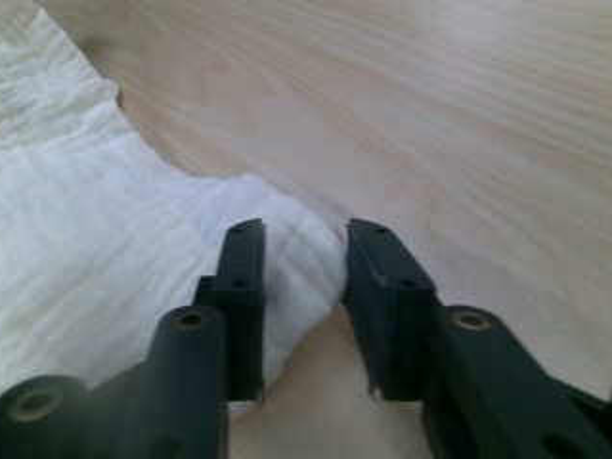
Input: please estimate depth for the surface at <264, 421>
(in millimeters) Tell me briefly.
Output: I'd estimate 112 mm.
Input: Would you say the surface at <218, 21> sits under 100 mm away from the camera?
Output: No
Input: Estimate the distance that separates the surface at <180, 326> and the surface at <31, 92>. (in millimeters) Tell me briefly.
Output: About 185 mm.
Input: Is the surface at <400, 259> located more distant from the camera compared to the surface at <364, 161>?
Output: No
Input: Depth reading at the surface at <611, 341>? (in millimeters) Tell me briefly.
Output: Looks like 104 mm.
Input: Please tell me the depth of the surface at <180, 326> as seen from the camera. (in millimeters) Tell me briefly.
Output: 67 mm, roughly.
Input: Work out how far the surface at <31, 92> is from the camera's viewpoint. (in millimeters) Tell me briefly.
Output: Around 189 mm.
